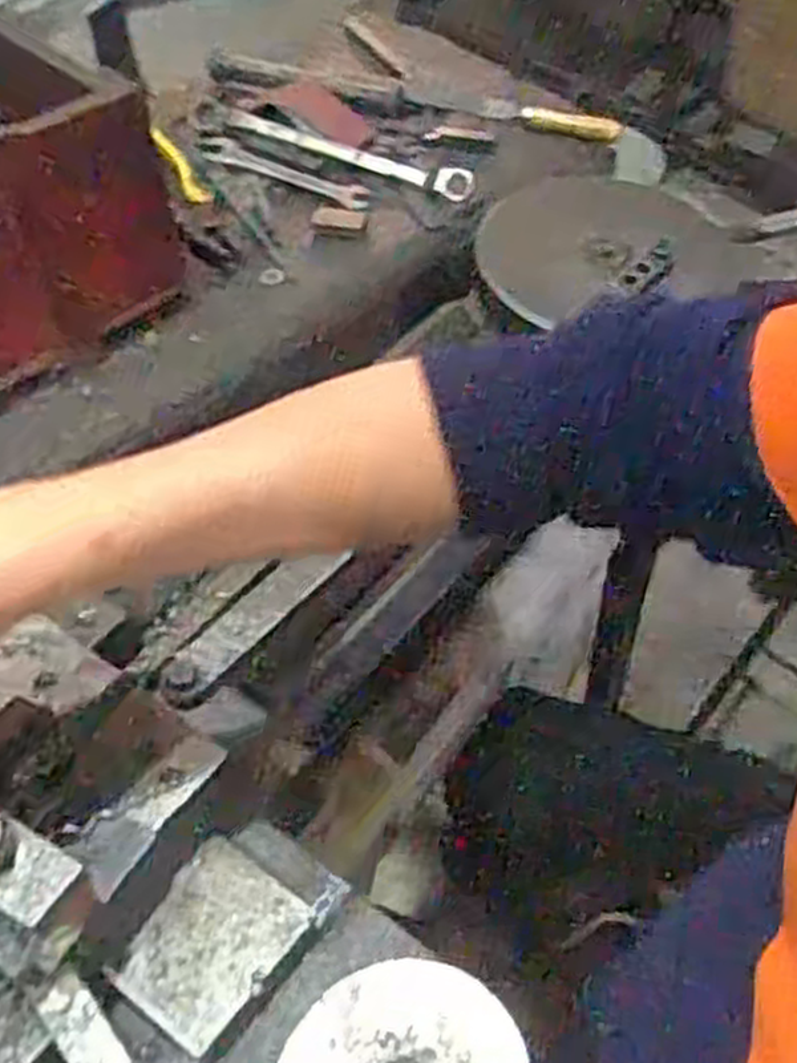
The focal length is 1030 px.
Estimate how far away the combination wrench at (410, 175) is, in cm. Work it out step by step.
Opposite edges: (230, 110), (474, 190)
True size across the view ~ 21.2 cm
Apparent size = sqrt((474 - 230)**2 + (190 - 110)**2) = 257 px
Distance from the camera = focal length * true size / apparent size = 1030 * 21.2 / 257 = 85.0 cm
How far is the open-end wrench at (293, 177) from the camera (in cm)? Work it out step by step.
Opposite edges: (198, 142), (367, 201)
True size across the view ~ 14.5 cm
Apparent size = sqrt((367 - 198)**2 + (201 - 142)**2) = 179 px
Distance from the camera = focal length * true size / apparent size = 1030 * 14.5 / 179 = 83.4 cm
